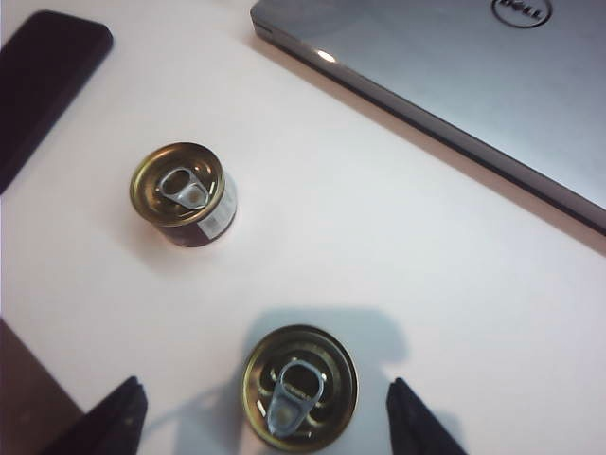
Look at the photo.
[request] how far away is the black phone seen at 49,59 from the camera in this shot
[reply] 13.3 inches.
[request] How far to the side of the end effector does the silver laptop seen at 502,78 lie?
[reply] 5.1 inches right.
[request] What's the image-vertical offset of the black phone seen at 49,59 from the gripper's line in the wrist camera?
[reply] 0.7 inches up.
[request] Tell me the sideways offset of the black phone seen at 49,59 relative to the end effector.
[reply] 7.8 inches left.
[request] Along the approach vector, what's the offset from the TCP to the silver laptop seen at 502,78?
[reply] 9.0 inches.
